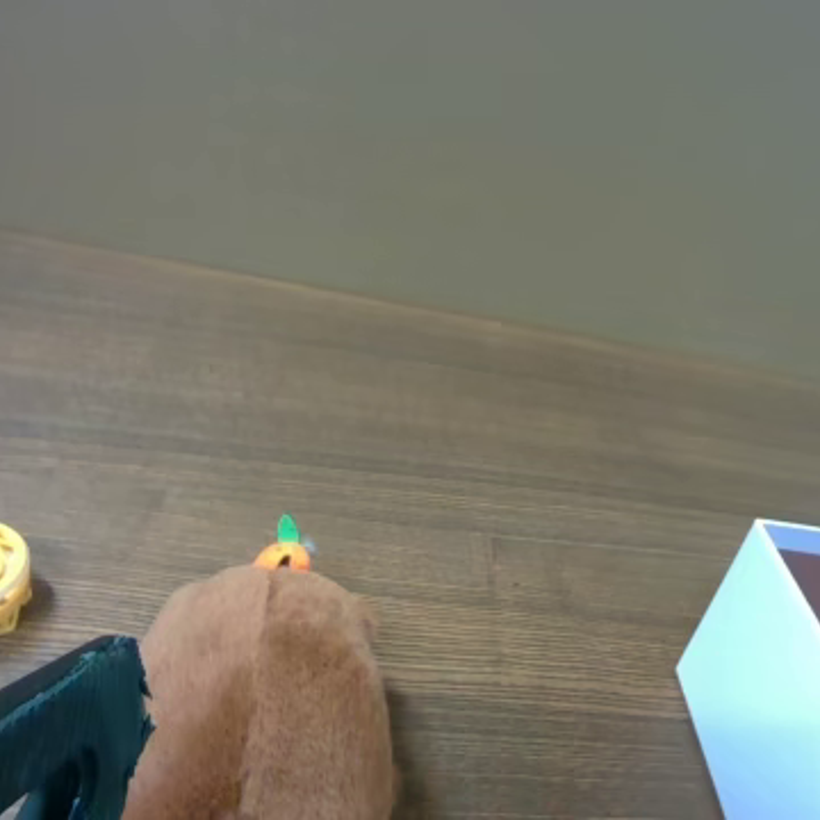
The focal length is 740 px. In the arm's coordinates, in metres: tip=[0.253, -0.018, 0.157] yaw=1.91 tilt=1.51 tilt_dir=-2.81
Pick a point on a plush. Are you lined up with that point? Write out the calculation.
Plush: at (269, 750)
Going straight down, the gripper lands: below the picture
Gap right in the picture ≈ -0.035 m
Gap up in the picture ≈ 0.049 m
Picture right, in the arm's axes = (cos(yaw), sin(yaw)) = (cos(1.91), sin(1.91)) = (-0.333, 0.943)
Picture up, in the arm's axes = (-sin(yaw), cos(yaw)) = (-0.943, -0.333)
Move = gap right · picture right + gap up · picture up = -0.035 · (-0.333, 0.943) + 0.049 · (-0.943, -0.333) = (-0.035, -0.049) m
Target = tip + move = (0.253, -0.018) + (-0.035, -0.049) = (0.218, -0.067) m
Distance to move = √((-0.035)² + (-0.049)²) = 0.060 m
Lined up (within 0.02 m)? 0.060 ≥ 0.02, so no
